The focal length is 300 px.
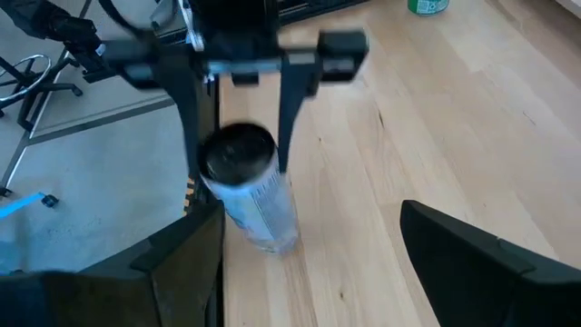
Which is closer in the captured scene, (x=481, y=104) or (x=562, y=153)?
(x=562, y=153)

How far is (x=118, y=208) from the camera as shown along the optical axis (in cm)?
145.6

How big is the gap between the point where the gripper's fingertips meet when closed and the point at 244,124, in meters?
0.121

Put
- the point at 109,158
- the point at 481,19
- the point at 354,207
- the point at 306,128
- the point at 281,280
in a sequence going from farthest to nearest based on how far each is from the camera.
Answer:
the point at 109,158 → the point at 481,19 → the point at 306,128 → the point at 354,207 → the point at 281,280

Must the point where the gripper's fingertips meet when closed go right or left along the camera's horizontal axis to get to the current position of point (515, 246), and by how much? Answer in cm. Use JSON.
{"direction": "right", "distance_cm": 4.3}

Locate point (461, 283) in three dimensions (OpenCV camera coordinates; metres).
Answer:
(0.044, 0.031, 0.076)

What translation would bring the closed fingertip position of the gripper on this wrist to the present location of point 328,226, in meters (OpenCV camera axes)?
(0.033, 0.055, 0.232)

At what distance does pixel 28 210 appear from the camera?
159.0 cm

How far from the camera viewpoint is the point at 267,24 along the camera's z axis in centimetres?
20.3

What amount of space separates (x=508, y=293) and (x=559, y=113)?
16.21 inches

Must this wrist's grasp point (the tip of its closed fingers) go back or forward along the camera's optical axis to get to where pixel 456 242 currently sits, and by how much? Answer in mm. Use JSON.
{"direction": "back", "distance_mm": 32}

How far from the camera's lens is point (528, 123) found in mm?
353

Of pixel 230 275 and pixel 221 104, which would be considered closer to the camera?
pixel 230 275

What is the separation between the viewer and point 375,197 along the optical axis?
347 millimetres

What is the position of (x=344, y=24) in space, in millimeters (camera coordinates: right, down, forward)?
(101, -255, 543)

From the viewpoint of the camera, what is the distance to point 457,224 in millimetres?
82

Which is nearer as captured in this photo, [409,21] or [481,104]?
[481,104]

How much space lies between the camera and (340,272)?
1.020 ft

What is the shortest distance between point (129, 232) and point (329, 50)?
1.456m

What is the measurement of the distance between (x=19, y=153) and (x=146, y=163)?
102.7 centimetres

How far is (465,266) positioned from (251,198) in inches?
5.77

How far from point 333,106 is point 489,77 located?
21.7 cm

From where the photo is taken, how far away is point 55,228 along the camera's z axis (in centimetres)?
147.5

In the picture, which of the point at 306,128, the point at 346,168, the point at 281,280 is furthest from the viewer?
the point at 306,128

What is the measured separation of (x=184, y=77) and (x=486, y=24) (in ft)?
1.609

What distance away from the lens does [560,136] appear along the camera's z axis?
13.23 inches

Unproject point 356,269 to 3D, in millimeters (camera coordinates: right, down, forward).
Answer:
(70, 112, 309)
